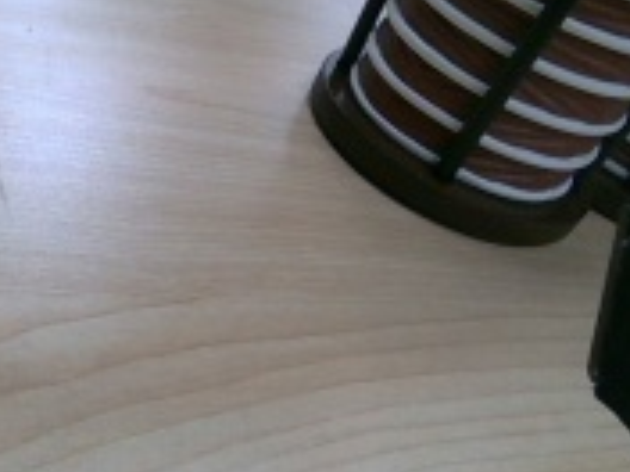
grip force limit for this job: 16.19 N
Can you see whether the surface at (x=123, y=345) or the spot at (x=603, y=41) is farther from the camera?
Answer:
the spot at (x=603, y=41)
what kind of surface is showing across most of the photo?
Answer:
it's a pale surface with a wood grain pattern.
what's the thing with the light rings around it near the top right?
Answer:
i can't say for sure, but it's a round, dark brown object with pale rings, black bars and a dark rim.
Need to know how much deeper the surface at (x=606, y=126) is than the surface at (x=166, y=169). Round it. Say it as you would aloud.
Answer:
four centimetres
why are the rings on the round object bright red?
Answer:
they aren't red, they're whitish
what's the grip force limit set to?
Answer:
16.19 N
